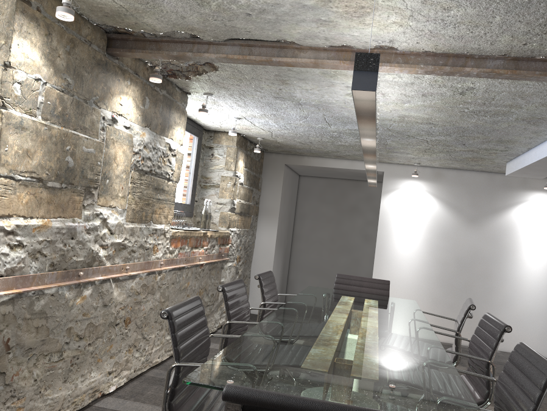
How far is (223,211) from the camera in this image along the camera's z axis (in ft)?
19.3

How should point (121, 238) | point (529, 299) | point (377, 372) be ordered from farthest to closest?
point (529, 299) > point (121, 238) > point (377, 372)

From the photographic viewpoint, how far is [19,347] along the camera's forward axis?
251cm

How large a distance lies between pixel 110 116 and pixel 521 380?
96.8 inches

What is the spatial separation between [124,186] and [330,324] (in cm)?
153

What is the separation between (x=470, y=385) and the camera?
119 inches

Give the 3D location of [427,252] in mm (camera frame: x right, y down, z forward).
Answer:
(1929, 590, 6748)

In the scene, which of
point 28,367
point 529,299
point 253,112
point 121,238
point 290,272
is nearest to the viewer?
point 28,367

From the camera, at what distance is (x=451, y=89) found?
10.8 feet

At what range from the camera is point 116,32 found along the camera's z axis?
121 inches

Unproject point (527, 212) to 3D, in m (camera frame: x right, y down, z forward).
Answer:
(3.08, 0.08, 6.55)

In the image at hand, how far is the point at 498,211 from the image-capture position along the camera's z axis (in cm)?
662

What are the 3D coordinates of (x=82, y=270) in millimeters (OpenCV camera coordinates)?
(-1038, 353, 2935)

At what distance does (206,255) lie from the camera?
200 inches

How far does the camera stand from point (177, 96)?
4063mm

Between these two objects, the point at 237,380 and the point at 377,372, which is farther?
the point at 377,372

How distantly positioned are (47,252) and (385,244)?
4.91 metres

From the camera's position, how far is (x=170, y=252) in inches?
167

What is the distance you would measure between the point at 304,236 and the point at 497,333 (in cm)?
569

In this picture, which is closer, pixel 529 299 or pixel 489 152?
pixel 489 152

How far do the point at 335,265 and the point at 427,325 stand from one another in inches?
199

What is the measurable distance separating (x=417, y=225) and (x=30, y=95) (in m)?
5.30

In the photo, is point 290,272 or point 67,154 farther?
point 290,272
